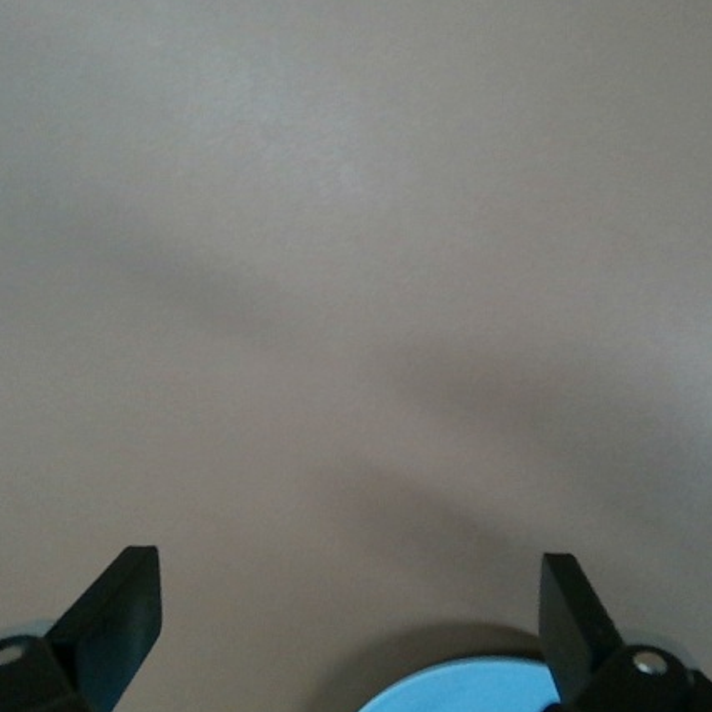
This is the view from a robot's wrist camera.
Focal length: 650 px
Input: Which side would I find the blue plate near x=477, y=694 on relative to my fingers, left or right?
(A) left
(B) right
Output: (B)
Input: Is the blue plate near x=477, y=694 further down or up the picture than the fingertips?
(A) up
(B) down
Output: (B)
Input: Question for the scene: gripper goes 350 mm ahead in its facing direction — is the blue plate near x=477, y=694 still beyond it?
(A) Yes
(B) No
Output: (B)
